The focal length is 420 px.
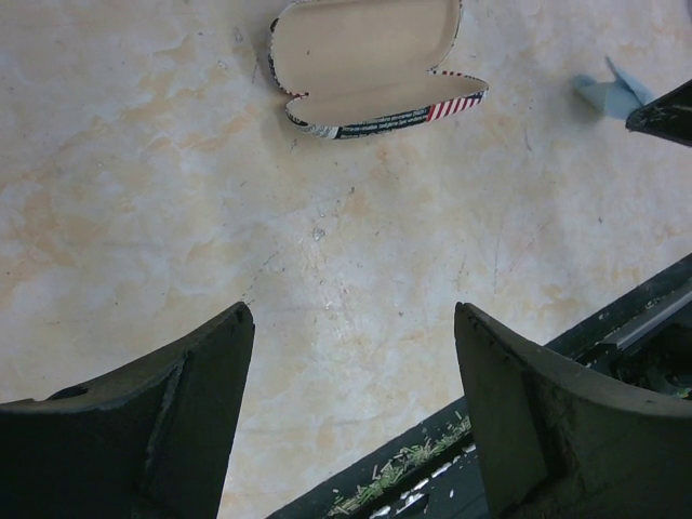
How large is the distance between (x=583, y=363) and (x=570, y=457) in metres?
0.405

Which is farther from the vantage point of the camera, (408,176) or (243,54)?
(408,176)

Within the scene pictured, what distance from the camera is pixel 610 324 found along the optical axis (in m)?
0.455

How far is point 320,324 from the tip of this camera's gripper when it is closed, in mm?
153

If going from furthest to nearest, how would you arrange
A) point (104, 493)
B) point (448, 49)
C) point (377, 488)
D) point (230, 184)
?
point (448, 49)
point (377, 488)
point (230, 184)
point (104, 493)

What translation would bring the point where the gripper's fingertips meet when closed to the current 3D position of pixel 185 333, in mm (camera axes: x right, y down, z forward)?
(-104, 26, 111)

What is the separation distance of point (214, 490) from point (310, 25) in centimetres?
27.6

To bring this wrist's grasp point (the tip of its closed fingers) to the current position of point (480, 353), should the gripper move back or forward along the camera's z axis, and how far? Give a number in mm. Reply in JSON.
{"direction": "back", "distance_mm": 32}

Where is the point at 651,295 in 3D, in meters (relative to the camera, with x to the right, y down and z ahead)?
(0.347, 0.041, 0.483)

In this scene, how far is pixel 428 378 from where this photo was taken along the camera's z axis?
13.19 inches

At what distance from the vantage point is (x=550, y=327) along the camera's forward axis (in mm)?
398

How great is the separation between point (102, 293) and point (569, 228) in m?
0.404

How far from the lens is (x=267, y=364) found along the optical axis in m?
0.281

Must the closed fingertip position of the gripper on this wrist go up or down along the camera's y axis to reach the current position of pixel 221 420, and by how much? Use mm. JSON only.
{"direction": "down", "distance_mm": 25}

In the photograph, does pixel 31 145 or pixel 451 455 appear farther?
pixel 451 455

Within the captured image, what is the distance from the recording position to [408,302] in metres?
0.331

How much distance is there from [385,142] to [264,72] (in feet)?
0.337

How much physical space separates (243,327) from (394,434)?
221mm

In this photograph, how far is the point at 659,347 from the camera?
0.447 meters

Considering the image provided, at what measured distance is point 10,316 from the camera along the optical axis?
22.3 centimetres

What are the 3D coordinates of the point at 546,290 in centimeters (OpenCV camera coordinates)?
(18.5, 2.8, 39.8)

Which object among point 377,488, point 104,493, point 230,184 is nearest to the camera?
point 104,493

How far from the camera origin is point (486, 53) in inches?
15.09

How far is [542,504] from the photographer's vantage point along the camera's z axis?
0.081 metres

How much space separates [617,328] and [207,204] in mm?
442

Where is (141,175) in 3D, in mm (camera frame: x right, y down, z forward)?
(-128, -51, 255)

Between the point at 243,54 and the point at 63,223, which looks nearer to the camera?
the point at 63,223
